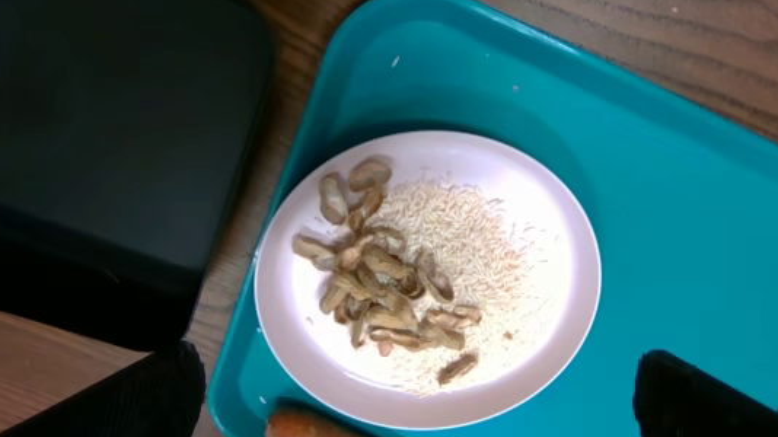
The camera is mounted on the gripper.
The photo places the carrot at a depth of 293 mm.
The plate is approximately 184 mm in width.
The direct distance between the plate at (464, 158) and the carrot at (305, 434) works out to 198 mm.
